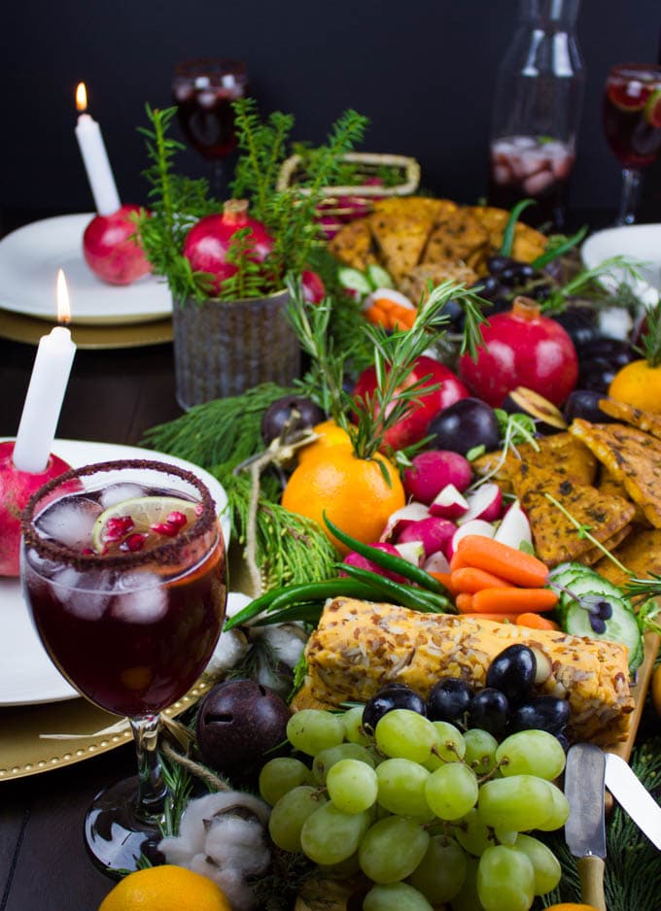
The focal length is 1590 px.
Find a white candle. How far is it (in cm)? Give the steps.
Pixel: (45, 395)
Edge pixels: (27, 471), (60, 269)
Size in pixels = √((60 − 27)² + (471 − 269)²) = 205 px
Physical size ≈ 10.4 cm
Distance from the camera = focal length × physical size ÷ size in pixels = 1590 × 10.4 ÷ 205 = 80.7 cm
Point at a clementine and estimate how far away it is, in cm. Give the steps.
Pixel: (165, 892)
Edge pixels: (108, 893), (223, 892)
Size in pixels = √((223 − 108)² + (893 − 892)²) = 115 px
Physical size ≈ 5.0 cm
Distance from the camera = focal length × physical size ÷ size in pixels = 1590 × 5.0 ÷ 115 = 69.1 cm
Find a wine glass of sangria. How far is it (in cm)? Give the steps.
Pixel: (126, 614)
Edge pixels: (121, 462), (135, 867)
Size in pixels = √((135 − 121)² + (867 − 462)²) = 405 px
Physical size ≈ 17.8 cm
Distance from the camera = focal length × physical size ÷ size in pixels = 1590 × 17.8 ÷ 405 = 69.9 cm
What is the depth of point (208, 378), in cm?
114.4
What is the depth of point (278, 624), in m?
0.872
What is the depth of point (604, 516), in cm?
93.0
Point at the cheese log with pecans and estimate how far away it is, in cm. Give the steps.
Pixel: (460, 653)
Edge pixels: (308, 641), (626, 685)
Size in pixels = √((626 − 308)² + (685 − 641)²) = 321 px
Physical size ≈ 16.0 cm
Distance from the camera = focal length × physical size ÷ size in pixels = 1590 × 16.0 ÷ 321 = 79.3 cm
